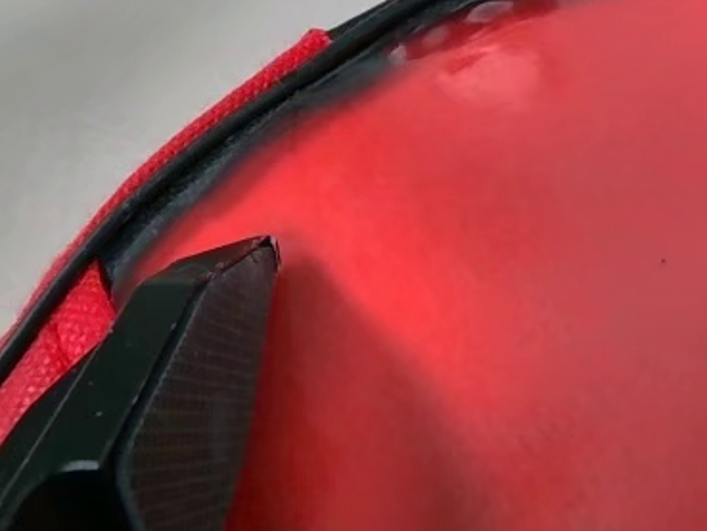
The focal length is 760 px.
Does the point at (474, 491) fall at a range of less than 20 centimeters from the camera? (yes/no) Yes.
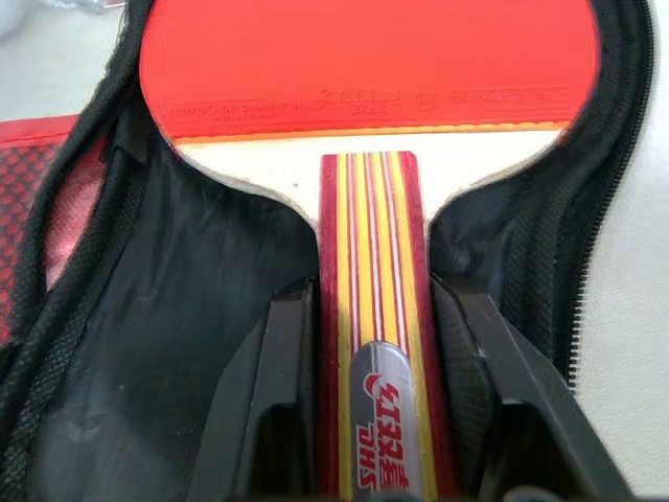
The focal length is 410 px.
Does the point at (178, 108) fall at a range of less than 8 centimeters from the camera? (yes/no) No.
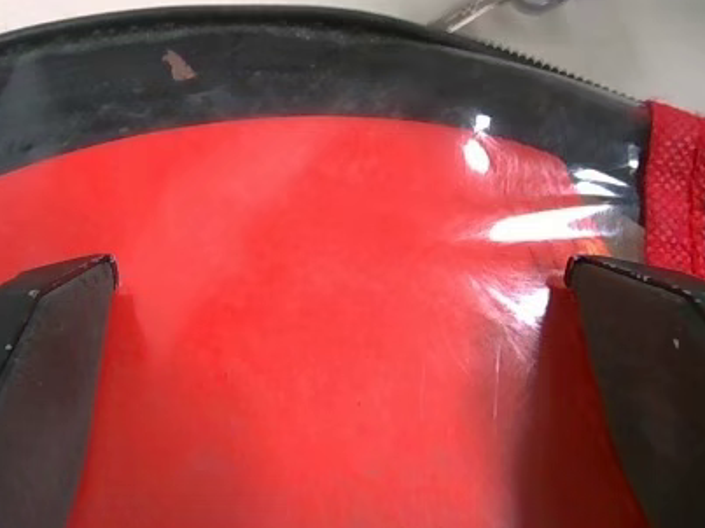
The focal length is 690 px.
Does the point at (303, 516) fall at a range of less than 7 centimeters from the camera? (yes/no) No.
